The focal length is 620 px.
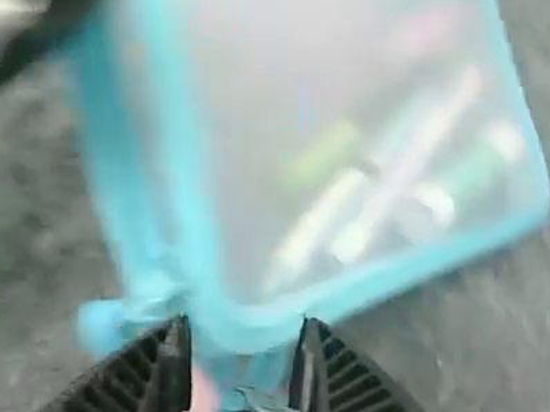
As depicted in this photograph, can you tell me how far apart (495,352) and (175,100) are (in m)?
0.183

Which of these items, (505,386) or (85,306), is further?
(505,386)

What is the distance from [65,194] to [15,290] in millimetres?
42

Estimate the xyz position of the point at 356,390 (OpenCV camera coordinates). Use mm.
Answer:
(14, 32, 106)

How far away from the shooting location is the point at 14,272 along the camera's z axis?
23.1 centimetres

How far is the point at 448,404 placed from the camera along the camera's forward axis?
25.8 centimetres

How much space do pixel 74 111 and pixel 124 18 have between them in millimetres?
92

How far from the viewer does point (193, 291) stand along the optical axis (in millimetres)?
155

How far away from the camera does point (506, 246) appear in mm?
281

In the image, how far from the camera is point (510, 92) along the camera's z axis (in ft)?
0.952

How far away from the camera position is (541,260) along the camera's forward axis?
0.931 feet

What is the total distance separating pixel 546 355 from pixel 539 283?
31 millimetres

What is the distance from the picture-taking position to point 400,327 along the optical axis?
0.857ft

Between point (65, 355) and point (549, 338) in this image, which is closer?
point (65, 355)

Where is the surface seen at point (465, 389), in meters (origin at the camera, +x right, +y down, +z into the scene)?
(0.080, 0.077, 0.261)

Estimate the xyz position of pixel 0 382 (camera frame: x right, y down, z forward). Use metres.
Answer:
(-0.100, 0.065, 0.220)

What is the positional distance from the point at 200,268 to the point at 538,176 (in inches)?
7.56

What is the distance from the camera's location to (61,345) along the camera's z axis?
0.228 m

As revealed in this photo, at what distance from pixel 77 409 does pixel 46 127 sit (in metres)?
0.175

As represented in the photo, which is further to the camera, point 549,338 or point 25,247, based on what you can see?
point 549,338

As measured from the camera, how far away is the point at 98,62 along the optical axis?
17.9 centimetres
